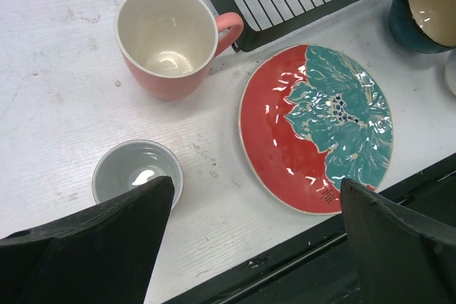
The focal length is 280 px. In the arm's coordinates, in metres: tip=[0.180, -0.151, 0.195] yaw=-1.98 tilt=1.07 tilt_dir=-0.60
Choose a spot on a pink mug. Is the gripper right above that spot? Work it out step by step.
Pink mug: at (167, 27)
Going straight down, the gripper lands at: (208, 188)
Error right in the image ≈ -0.053 m
Error up in the image ≈ 0.156 m
Image right, in the arm's axes = (cos(yaw), sin(yaw)) = (cos(-1.98), sin(-1.98)) = (-0.398, -0.917)
Image up, in the arm's axes = (-sin(yaw), cos(yaw)) = (0.917, -0.398)
Move = error right * image right + error up * image up = -0.053 * (-0.398, -0.917) + 0.156 * (0.917, -0.398) = (0.164, -0.013) m
Goal = tip + move = (0.180, -0.151) + (0.164, -0.013) = (0.344, -0.164) m
Distance to move = sqrt(0.164^2 + (-0.013)^2) = 0.165 m
Lined up (within 0.02 m)? 0.165 >= 0.02, so no
